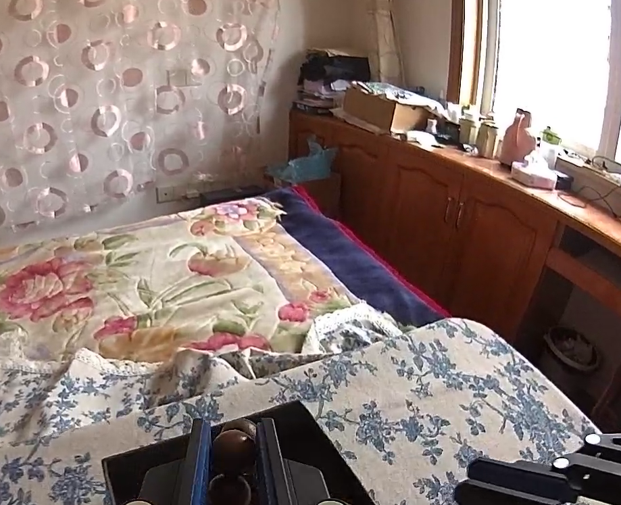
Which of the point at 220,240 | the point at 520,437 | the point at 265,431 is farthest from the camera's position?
the point at 220,240

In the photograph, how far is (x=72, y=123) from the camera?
63.01 inches

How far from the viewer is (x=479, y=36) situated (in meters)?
1.691

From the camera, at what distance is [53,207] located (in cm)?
168.4

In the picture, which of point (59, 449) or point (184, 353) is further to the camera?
point (184, 353)

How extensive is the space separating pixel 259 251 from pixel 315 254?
0.513 ft

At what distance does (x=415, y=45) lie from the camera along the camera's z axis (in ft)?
6.200

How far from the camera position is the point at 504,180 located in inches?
50.89

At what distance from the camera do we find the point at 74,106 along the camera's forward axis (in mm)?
1575

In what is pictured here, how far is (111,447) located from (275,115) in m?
2.098

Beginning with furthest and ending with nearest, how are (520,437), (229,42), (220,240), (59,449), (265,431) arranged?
(229,42) → (220,240) → (520,437) → (59,449) → (265,431)

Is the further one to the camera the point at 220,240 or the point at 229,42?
the point at 229,42

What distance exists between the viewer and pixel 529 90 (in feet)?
5.268

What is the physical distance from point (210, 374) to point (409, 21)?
199.8 centimetres

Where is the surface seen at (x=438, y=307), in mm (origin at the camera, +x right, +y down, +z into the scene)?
(323, 128, 1006)

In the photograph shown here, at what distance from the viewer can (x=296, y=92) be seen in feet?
7.118

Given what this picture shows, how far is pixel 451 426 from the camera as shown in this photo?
1.021ft

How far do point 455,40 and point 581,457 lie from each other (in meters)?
1.978

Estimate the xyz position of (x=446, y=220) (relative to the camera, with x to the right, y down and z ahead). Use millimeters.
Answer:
(513, -135, 1514)

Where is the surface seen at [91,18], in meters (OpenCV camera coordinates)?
(-0.881, -1.093, 1.449)

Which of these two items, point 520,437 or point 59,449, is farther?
point 520,437

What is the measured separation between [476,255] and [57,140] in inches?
70.77

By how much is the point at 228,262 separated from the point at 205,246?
0.373 ft
